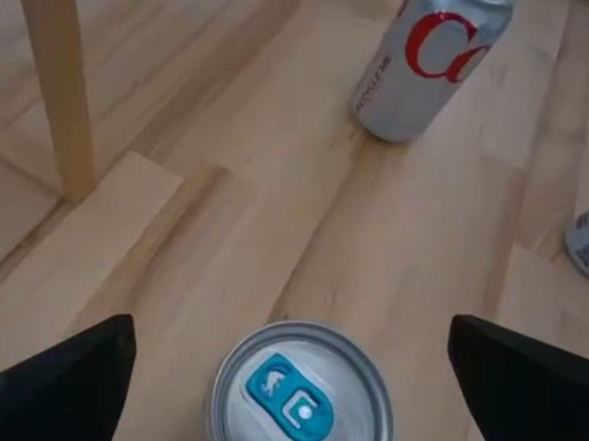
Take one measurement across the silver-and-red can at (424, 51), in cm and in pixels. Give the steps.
Real size ≈ 6.0 cm
Edge pixels: (391, 25), (461, 81)
Apparent size = √((461 − 391)² + (81 − 25)²) = 90 px
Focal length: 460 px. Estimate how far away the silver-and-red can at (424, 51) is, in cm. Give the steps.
Distance from the camera = focal length × real size / apparent size = 460 × 6.0 / 90 = 30.7 cm
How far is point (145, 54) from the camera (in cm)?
35.0
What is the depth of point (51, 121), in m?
0.218
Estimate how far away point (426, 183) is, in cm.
35.9
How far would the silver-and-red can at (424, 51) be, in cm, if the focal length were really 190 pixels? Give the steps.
Distance from the camera = focal length × real size / apparent size = 190 × 6.0 / 90 = 12.7 cm
